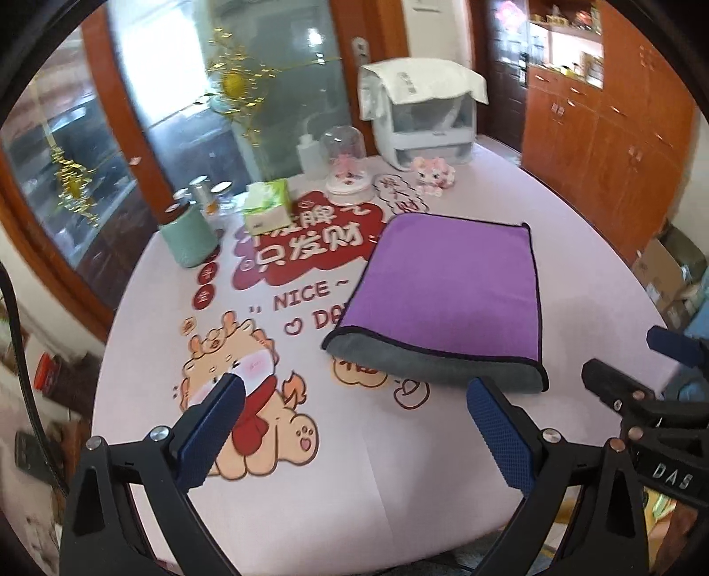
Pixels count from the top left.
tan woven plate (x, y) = Tan woven plate not visible
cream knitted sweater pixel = Cream knitted sweater not found
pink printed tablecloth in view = True
